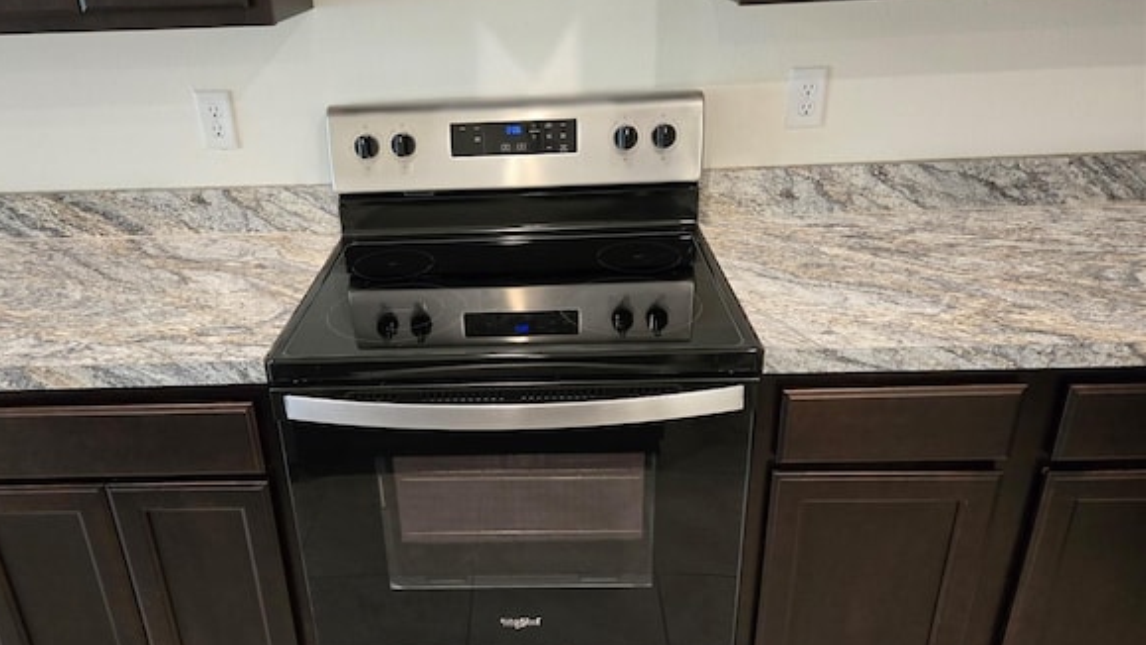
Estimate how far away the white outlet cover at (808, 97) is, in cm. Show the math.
Endpoints: (808, 67), (808, 127)
True size: about 11.8 cm
Apparent size = 127 - 67 = 60 px
Focal length: about 850 px
Depth = focal length * true size / apparent size = 850 * 11.8 / 60 = 167.2 cm
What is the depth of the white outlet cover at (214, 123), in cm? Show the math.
Endpoints: (212, 89), (221, 150)
True size: about 12.3 cm
Apparent size = sqrt((221 - 212)^2 + (150 - 89)^2) = 62 px
Depth = focal length * true size / apparent size = 850 * 12.3 / 62 = 168.6 cm
